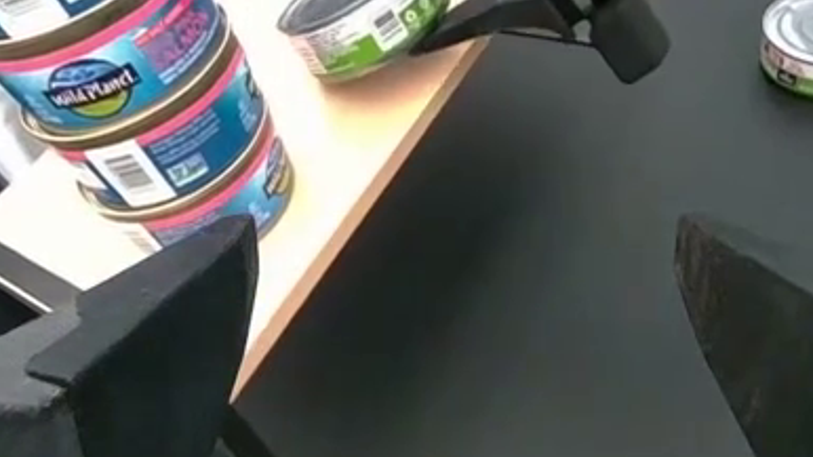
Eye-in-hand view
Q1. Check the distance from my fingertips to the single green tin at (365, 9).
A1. 21.9 cm

